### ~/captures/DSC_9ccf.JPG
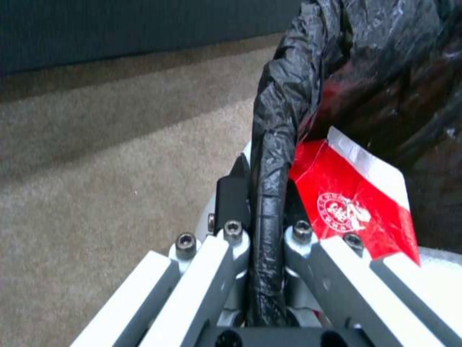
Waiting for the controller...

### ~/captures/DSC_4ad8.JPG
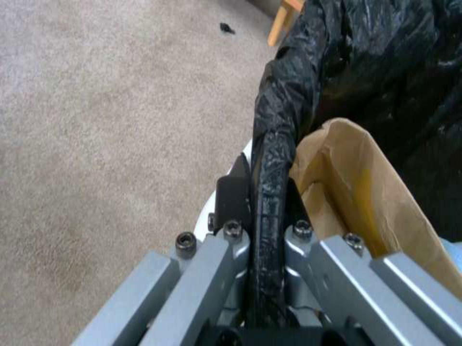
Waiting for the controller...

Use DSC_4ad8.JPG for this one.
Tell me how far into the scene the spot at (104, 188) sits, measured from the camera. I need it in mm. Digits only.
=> 470
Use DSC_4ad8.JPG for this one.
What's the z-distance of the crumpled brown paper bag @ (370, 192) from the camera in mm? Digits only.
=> 151
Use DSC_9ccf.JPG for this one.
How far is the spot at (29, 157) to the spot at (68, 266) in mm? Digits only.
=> 168
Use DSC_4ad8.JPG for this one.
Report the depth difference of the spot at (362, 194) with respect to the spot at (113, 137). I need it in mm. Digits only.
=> -370
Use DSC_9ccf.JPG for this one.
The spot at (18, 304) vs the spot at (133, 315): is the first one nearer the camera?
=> no
